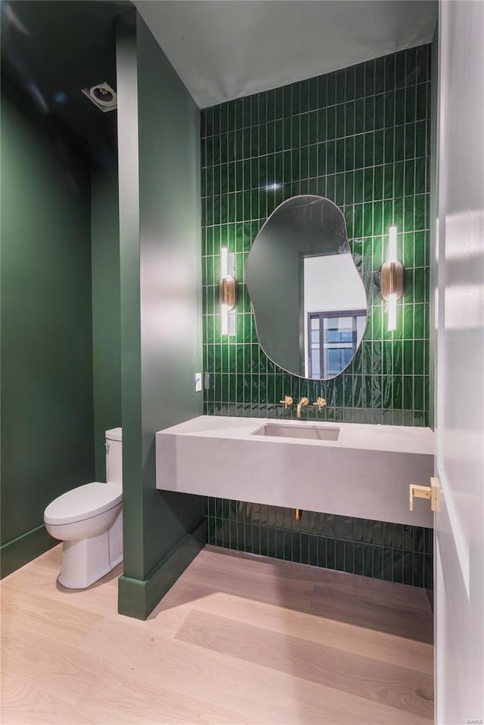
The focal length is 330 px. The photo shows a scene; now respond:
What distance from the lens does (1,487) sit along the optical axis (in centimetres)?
184

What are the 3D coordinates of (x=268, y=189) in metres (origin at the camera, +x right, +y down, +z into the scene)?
(0.16, -1.05, 2.03)

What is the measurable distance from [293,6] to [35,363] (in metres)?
2.30

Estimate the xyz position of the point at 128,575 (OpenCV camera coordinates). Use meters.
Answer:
(-0.54, 1.02, 1.60)

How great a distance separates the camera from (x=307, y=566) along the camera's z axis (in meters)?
1.97

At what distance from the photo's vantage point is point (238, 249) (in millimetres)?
2115

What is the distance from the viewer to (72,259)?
2.33 meters

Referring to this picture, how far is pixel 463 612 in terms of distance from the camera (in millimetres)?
477

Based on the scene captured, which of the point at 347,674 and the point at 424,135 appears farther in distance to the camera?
the point at 424,135

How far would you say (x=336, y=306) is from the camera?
190 cm

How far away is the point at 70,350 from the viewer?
2.33 m

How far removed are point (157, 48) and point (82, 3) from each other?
0.37 metres

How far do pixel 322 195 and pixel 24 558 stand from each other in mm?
2729

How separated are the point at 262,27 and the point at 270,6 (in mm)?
100

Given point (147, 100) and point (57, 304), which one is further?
point (57, 304)

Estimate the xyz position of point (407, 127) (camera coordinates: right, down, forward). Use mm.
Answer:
(869, -1234, 1753)

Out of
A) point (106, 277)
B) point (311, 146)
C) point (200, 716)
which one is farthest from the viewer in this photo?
point (106, 277)

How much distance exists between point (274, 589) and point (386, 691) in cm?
65

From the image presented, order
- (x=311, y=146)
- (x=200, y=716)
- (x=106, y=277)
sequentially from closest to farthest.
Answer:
1. (x=200, y=716)
2. (x=311, y=146)
3. (x=106, y=277)

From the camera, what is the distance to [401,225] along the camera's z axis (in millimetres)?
1771

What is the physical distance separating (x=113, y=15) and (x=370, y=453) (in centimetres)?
226

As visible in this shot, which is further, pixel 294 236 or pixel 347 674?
pixel 294 236

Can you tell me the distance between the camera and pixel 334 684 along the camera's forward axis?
1.25m
